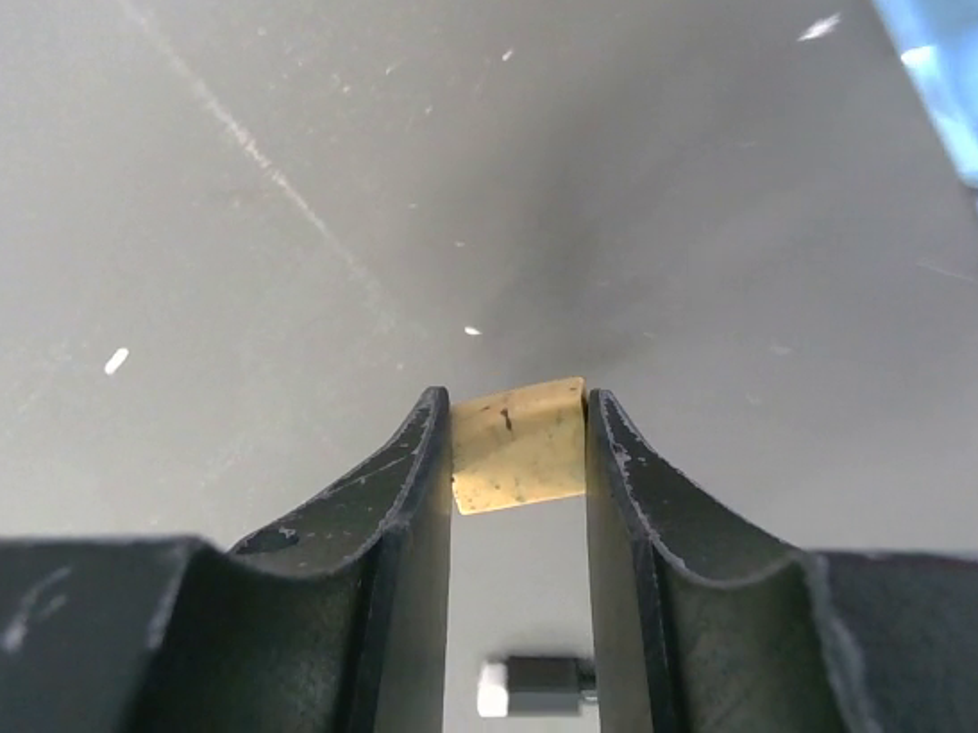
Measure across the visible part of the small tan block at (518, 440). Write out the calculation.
Physical size ≈ 2.4 cm
Edge pixels: (510, 391), (530, 501)
Size in the image = √((530 − 510)² + (501 − 391)²) = 112 px
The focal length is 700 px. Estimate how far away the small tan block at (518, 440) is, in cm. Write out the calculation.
Distance = focal length × physical size ÷ size in the image = 700 × 2.4 ÷ 112 = 15.0 cm
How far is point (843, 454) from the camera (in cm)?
19.7
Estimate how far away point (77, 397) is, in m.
0.178
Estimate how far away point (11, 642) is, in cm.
3.1
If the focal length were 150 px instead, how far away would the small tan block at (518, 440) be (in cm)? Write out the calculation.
Distance = focal length × physical size ÷ size in the image = 150 × 2.4 ÷ 112 = 3.2 cm
